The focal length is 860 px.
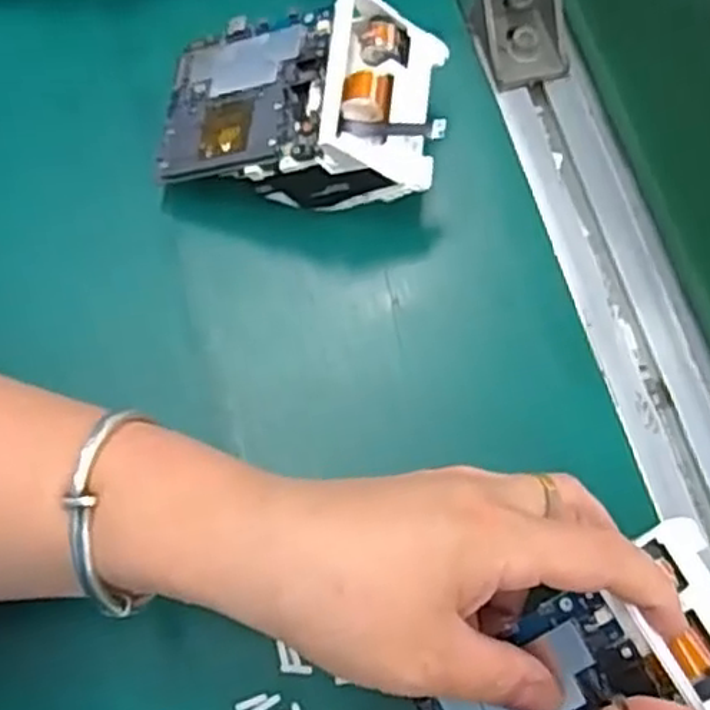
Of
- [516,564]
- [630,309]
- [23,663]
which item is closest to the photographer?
[516,564]

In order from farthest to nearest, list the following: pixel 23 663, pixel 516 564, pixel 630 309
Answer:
pixel 630 309
pixel 23 663
pixel 516 564

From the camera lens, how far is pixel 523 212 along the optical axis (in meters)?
0.38

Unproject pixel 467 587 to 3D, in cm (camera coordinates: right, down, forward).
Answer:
(3.3, 6.8, 24.7)

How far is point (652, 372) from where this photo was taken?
361 millimetres

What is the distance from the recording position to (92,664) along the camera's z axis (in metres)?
0.33

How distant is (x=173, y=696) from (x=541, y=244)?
23.4 cm

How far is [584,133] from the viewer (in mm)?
390

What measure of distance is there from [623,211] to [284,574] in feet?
0.76

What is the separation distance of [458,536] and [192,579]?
0.08m

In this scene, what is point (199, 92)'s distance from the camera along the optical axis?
0.38m

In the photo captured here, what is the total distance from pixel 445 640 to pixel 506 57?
0.873 ft

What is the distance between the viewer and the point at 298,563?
9.56 inches

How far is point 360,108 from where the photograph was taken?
342 mm

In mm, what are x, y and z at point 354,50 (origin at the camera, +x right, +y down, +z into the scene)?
(1, -123, 352)

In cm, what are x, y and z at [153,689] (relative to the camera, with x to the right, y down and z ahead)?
(-7.2, 12.2, 32.2)

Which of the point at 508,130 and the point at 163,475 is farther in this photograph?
the point at 508,130

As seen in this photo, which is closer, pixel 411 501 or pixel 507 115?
pixel 411 501

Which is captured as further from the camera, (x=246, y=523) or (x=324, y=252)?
(x=324, y=252)

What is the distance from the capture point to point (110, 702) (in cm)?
32.1

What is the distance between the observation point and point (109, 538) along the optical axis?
0.830 ft

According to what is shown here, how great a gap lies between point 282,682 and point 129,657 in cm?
5.7

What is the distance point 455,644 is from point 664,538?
3.56 inches
